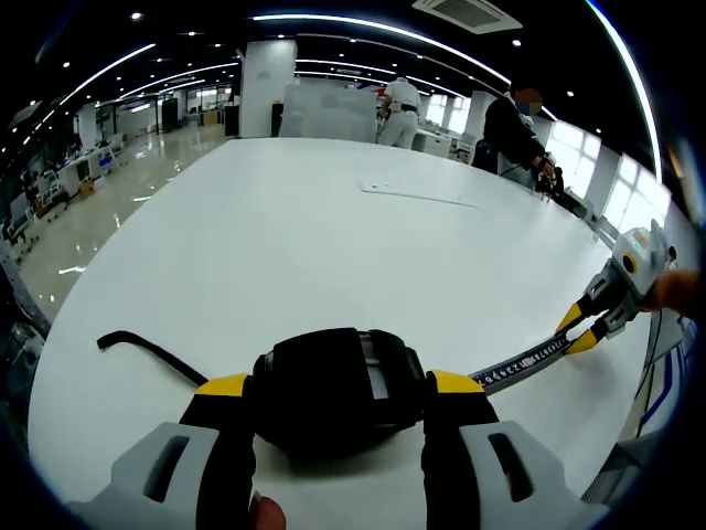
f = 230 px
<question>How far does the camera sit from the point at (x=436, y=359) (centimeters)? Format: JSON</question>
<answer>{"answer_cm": 17.8}</answer>
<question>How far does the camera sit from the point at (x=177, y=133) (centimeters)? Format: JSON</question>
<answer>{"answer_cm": 368.1}</answer>
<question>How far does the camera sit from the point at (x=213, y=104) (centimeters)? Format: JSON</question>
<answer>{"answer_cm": 369.9}</answer>
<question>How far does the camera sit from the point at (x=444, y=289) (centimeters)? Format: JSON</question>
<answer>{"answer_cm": 24.8}</answer>
